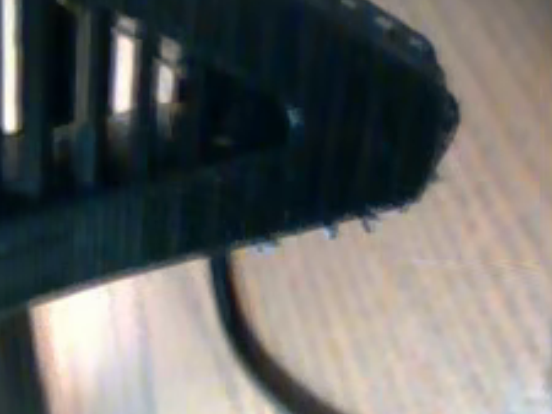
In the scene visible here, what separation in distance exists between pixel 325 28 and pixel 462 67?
49 millimetres

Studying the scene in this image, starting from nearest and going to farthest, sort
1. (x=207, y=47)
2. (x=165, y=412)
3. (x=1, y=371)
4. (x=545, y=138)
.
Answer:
(x=207, y=47) → (x=545, y=138) → (x=165, y=412) → (x=1, y=371)

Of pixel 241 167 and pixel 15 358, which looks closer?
pixel 241 167

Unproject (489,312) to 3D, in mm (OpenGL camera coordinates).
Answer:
(31, -15, -111)

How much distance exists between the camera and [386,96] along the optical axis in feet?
0.25

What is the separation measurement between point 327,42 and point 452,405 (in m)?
0.07

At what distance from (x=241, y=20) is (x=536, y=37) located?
0.05 m

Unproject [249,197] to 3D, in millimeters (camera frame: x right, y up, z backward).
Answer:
(-2, 1, -79)

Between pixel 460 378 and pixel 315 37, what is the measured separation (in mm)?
64

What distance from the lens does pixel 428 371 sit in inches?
4.87

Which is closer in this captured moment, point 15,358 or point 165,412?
point 165,412

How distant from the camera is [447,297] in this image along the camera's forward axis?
0.12 metres

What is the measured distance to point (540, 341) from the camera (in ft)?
0.34

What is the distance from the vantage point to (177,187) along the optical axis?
0.08m

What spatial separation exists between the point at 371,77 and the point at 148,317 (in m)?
0.18

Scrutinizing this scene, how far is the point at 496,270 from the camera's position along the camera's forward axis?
11.0 cm

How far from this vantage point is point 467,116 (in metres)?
0.12

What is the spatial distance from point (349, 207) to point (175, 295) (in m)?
0.15

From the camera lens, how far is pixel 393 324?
13.2 cm

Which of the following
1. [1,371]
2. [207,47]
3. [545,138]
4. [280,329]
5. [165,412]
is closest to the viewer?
[207,47]

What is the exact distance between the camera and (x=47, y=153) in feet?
0.25

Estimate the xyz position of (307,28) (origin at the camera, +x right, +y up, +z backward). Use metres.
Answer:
(0.003, 0.016, -0.074)
